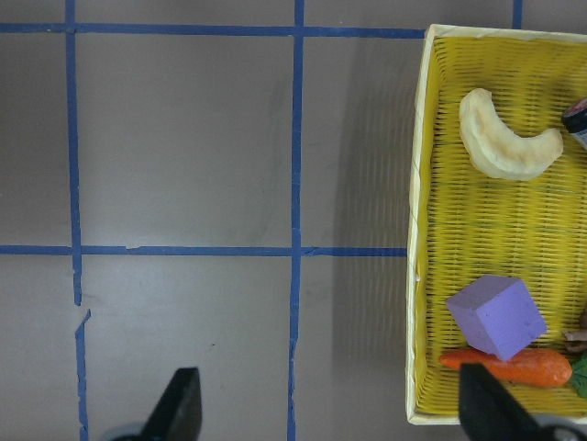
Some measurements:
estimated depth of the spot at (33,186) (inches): 18.3
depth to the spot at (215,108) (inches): 18.1
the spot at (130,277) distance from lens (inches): 18.8
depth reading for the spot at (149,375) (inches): 19.3
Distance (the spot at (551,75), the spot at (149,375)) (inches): 21.8
